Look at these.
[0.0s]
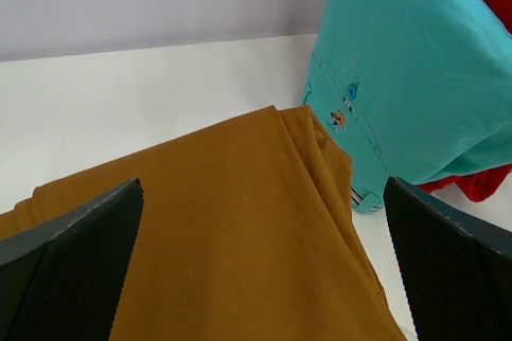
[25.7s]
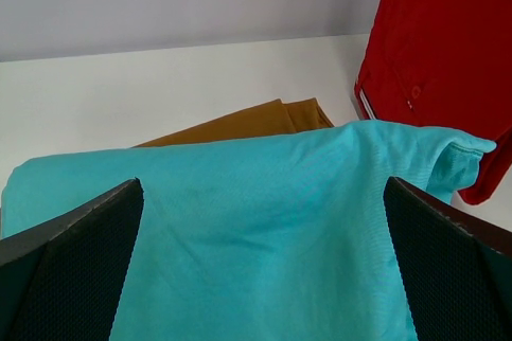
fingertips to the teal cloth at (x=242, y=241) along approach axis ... 0.7 inches
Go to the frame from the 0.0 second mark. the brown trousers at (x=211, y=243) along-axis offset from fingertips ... 1.7 inches
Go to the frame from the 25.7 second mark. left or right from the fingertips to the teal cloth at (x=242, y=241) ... Left
